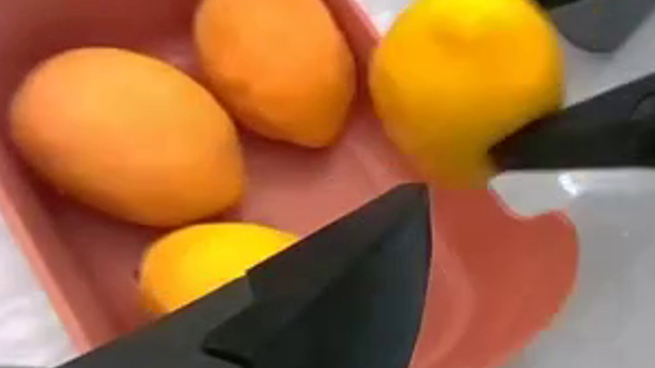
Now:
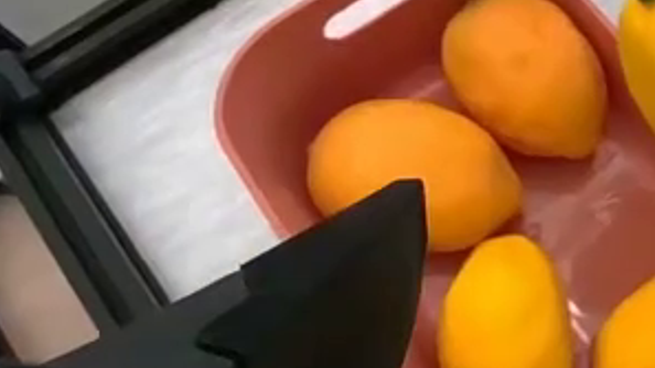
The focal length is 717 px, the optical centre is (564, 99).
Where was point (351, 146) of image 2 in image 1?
[70, 90]
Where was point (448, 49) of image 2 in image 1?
[202, 18]
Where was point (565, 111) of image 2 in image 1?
[312, 100]
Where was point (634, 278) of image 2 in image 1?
hidden
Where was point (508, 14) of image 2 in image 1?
out of view
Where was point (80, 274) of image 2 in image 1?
out of view
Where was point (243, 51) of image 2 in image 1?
out of view
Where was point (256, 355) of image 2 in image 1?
on the gripper
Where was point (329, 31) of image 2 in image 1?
out of view
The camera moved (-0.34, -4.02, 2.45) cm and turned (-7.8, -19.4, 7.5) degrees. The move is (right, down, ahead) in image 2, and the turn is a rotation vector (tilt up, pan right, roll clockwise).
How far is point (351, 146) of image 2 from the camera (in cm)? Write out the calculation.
In image 1: (70, 90)
Lens distortion: small
Corrected for the turn = (70, 90) rotated by (7.8, 19.4, -7.5) degrees = (364, 41)
Shift in y = 41 - 146 = -105 px
Pixels from centre = 41 - 99 = -58 px
Depth = (focal length × move down - pixels from centre × move ahead) / shift = (717 × (-4.02) - (-58) × 2.45) / (-105) = (-2882.34 - (-142.1)) / (-105) = -2740.24 / (-105) = 26.1 cm
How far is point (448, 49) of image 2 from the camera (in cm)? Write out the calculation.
In image 1: (202, 18)
Lens distortion: small
Corrected for the turn = (202, 18) rotated by (7.8, 19.4, -7.5) degrees = (454, -41)
Shift in y = -41 - 49 = -90 px
Pixels from centre = -41 - 99 = -140 px
Depth = (focal length × move down - pixels from centre × move ahead) / shift = (717 × (-4.02) - (-140) × 2.45) / (-90) = (-2882.34 - (-343)) / (-90) = -2539.34 / (-90) = 28.2 cm
